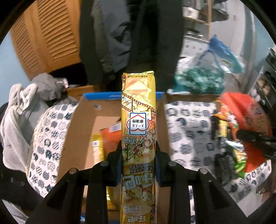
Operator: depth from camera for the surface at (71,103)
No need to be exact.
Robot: 74 centimetres
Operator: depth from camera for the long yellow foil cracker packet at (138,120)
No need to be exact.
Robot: 10 centimetres
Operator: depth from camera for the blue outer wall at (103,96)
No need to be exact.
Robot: 28 centimetres
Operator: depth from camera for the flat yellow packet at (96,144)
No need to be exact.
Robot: 27 centimetres
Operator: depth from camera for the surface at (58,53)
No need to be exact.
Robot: 46 centimetres
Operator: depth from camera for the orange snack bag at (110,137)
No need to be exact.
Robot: 23 centimetres
